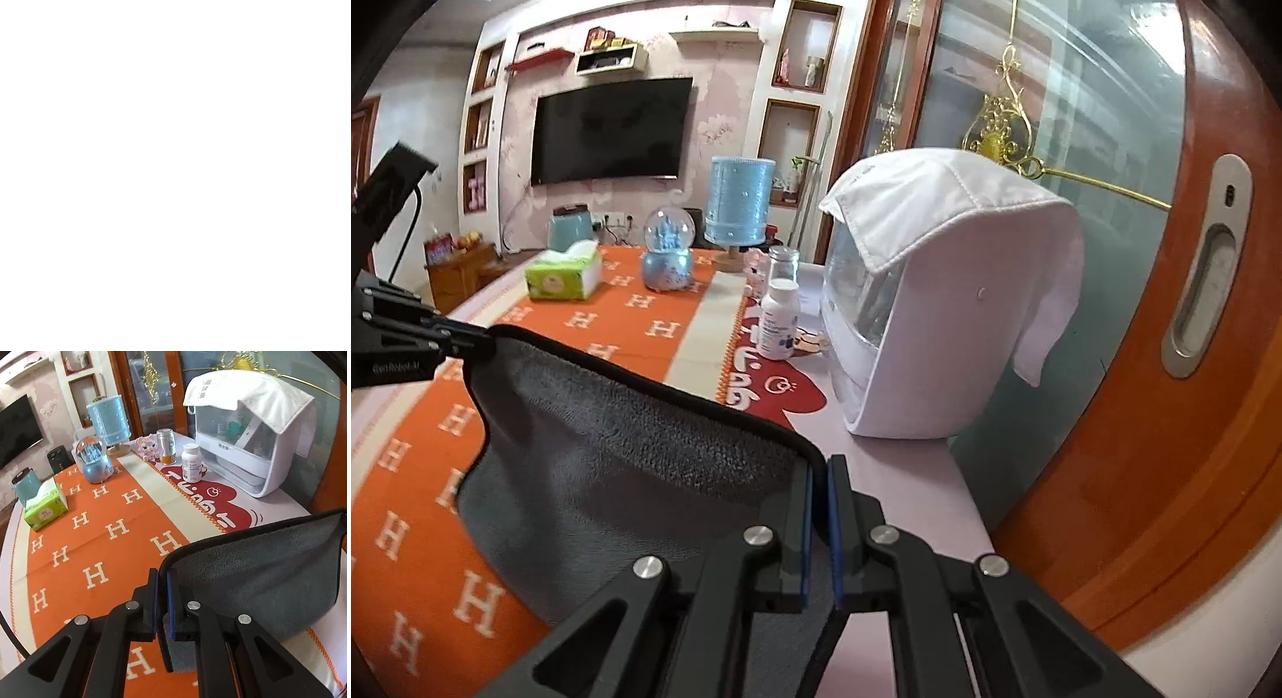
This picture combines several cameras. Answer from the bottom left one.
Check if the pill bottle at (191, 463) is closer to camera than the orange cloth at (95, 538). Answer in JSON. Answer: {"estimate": false}
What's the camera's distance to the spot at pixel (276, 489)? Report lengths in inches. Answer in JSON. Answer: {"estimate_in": 15.8}
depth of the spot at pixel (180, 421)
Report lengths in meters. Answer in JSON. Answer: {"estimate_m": 0.681}
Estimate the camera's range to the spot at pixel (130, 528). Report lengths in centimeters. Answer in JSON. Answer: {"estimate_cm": 34.1}
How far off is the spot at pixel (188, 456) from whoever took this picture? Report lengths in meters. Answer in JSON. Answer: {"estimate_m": 0.377}
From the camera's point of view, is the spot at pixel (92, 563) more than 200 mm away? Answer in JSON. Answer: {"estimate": true}
